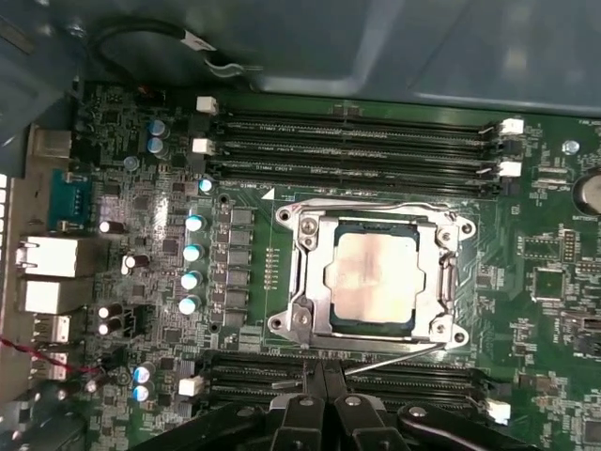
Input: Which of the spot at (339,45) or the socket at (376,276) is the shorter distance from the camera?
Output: In this photo, of the spot at (339,45) and the socket at (376,276), the one closer to the camera is the spot at (339,45).
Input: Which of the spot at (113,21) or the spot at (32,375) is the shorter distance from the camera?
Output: In this photo, of the spot at (113,21) and the spot at (32,375), the one closer to the camera is the spot at (113,21).
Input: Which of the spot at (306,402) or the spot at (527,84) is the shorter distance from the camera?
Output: In this photo, of the spot at (306,402) and the spot at (527,84), the one closer to the camera is the spot at (306,402).
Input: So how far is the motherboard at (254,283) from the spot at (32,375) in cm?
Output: The real-world distance between the motherboard at (254,283) and the spot at (32,375) is approximately 11.4 cm.
